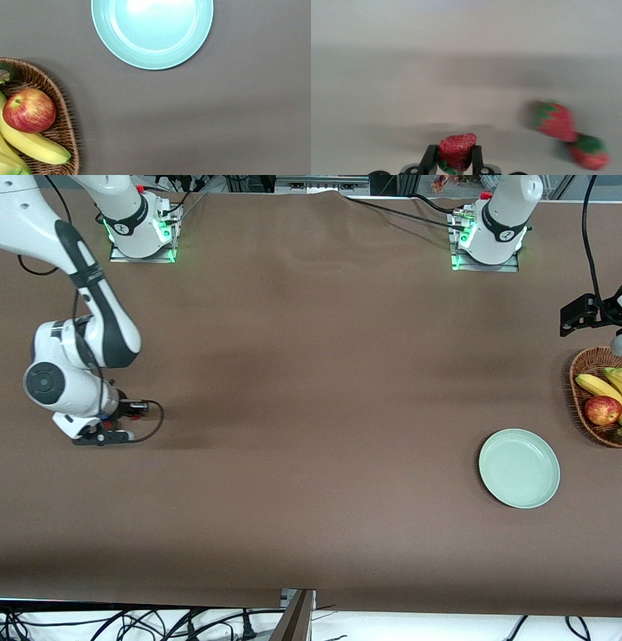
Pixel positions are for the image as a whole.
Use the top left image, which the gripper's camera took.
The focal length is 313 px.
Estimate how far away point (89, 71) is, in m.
0.55
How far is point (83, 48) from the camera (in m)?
0.54
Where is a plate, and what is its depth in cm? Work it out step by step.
Pixel: (151, 4)
Edge pixels: (91, 6), (213, 6)
Size in pixels = 213 - 91 = 122 px
Actual size ≈ 19.8 cm
Depth = focal length * actual size / size in pixels = 313 * 19.8 / 122 = 50.8 cm
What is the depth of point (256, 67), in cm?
55.0
